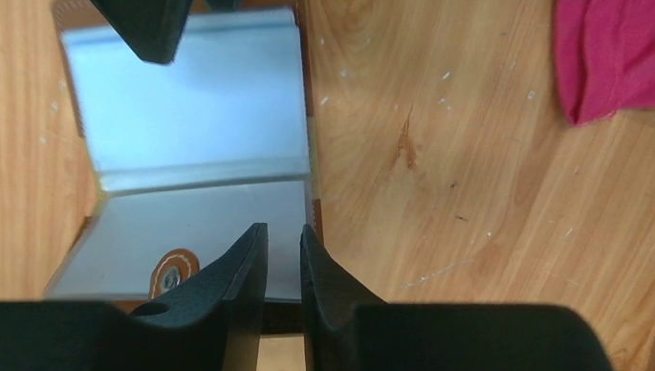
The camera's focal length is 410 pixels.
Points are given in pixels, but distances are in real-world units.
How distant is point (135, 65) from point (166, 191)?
5.7 cm

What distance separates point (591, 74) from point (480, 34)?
4.8 cm

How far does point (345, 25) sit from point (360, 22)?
0.6 cm

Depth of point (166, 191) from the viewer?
18.4 cm

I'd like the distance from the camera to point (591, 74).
17.7 cm

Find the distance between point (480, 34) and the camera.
17.9 cm

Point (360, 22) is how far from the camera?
17.3 cm

